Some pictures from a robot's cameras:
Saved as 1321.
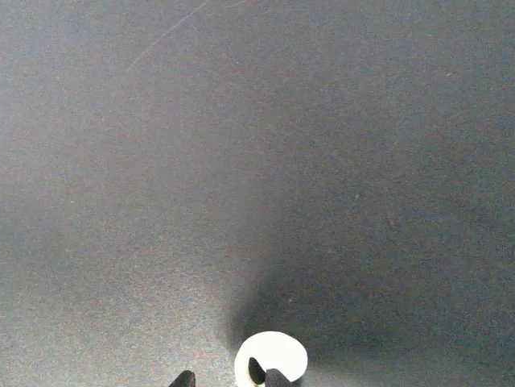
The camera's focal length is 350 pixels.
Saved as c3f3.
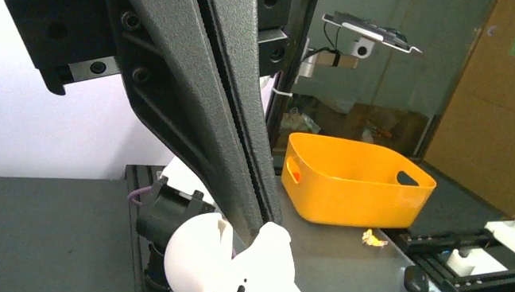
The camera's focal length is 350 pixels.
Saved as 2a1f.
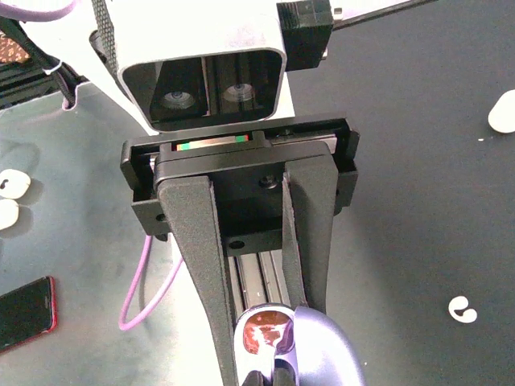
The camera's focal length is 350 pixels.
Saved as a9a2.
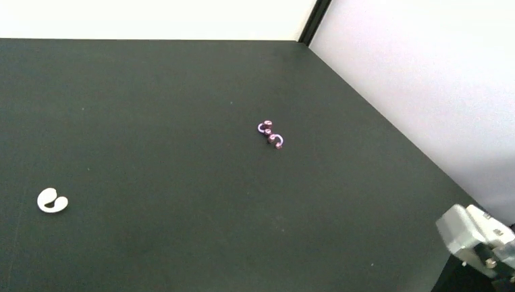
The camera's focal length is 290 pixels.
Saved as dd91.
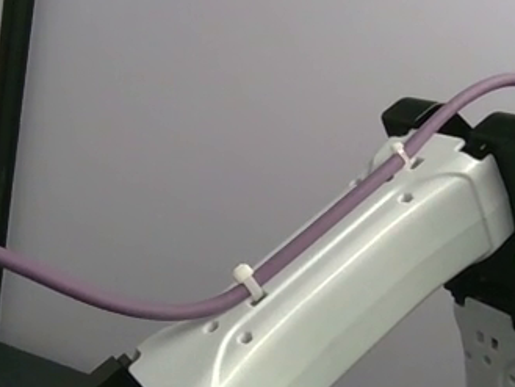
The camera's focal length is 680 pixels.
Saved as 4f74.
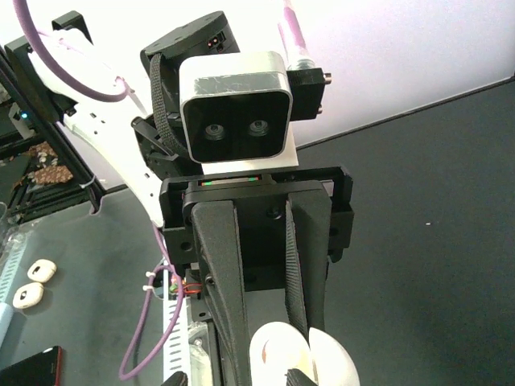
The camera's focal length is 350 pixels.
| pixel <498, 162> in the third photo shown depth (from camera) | 44.3 cm |
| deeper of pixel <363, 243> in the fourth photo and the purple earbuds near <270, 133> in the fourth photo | the purple earbuds near <270, 133> in the fourth photo |
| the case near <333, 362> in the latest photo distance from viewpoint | 13.0 cm |
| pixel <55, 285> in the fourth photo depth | 27.8 cm |
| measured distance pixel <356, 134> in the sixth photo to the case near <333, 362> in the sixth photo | 67.2 cm |
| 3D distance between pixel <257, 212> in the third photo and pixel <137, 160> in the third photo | 5.8 cm |
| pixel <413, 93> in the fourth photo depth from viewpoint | 72.6 cm |
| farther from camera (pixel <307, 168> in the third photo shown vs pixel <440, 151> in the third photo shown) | pixel <440, 151> in the third photo shown |
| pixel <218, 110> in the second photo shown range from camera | 9.4 cm |
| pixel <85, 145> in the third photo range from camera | 58.6 cm |
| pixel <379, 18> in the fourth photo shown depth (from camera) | 75.5 cm |
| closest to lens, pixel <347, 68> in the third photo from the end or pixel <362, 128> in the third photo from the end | pixel <362, 128> in the third photo from the end |
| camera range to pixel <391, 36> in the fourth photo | 74.2 cm |
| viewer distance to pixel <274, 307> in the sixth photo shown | 51.4 cm |
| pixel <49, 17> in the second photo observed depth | 10.5 cm |
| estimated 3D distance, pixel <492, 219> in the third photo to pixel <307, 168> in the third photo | 38.1 cm |
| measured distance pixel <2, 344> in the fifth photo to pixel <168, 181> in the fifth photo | 34.0 cm |
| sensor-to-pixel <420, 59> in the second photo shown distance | 329.0 cm |
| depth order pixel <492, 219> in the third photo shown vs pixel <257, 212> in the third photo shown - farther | pixel <492, 219> in the third photo shown |
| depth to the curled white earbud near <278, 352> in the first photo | 11.7 cm |
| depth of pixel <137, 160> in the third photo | 15.0 cm |
